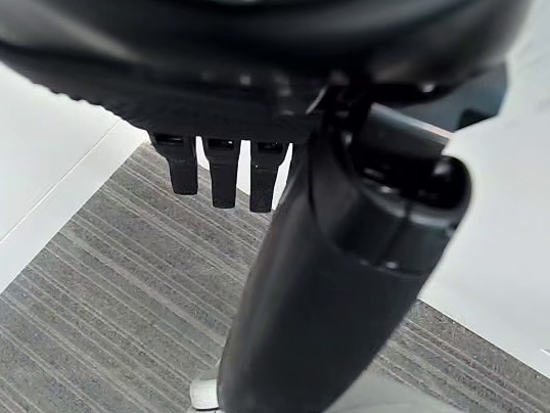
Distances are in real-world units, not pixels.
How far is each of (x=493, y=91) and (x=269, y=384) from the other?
86 millimetres

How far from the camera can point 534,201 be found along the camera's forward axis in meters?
0.26

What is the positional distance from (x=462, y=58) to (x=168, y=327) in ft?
2.13

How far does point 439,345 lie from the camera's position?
59.4 centimetres

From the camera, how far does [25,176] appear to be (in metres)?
0.51

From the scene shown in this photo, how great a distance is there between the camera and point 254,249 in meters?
0.65

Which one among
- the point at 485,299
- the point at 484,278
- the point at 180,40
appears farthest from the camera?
the point at 485,299

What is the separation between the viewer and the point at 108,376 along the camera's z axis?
0.56m

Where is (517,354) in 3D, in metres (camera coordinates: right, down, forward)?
(0.449, 0.273, 0.573)

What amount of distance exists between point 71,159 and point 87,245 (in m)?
0.18

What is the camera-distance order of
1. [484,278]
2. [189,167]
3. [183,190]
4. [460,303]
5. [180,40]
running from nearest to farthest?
[180,40], [189,167], [183,190], [484,278], [460,303]

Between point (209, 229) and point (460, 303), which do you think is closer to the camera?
point (460, 303)

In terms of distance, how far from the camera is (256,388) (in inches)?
3.29

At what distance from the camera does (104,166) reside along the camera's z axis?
0.66 meters

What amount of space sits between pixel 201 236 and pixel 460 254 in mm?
474

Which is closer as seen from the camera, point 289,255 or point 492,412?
point 289,255

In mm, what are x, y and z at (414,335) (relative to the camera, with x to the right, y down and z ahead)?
(269, 250, 599)

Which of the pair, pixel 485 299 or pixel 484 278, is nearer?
pixel 484 278

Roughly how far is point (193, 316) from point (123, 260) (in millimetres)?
190

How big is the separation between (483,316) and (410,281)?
0.59 meters

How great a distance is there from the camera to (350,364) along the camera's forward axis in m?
0.08

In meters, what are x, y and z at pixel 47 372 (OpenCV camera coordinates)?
(-0.416, 0.304, 0.553)

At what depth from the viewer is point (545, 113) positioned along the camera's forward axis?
0.625 feet
